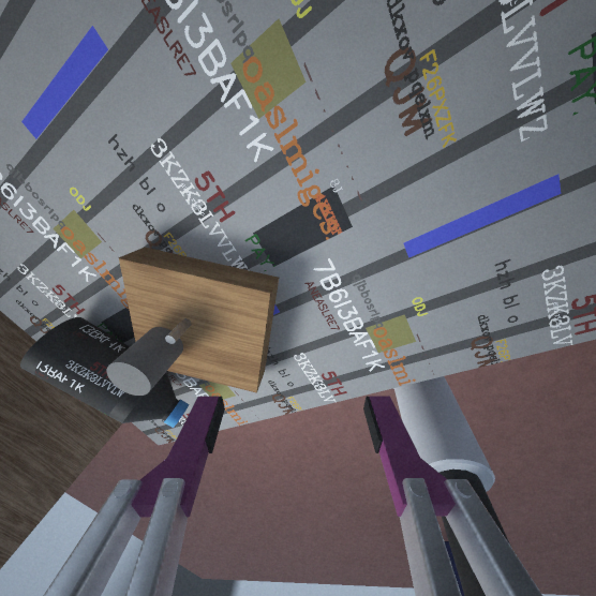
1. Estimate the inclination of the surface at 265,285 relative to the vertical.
1°
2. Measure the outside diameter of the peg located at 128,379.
0.039 meters
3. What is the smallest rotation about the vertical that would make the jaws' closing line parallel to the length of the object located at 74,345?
38°
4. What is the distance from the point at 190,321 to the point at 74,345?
0.137 meters
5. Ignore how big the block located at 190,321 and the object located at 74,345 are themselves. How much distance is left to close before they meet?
0.009 meters
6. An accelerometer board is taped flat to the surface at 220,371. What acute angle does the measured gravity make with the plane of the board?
90°
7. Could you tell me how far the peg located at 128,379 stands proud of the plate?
0.051 meters
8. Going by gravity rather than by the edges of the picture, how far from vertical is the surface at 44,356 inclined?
55°
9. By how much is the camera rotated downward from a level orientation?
61°
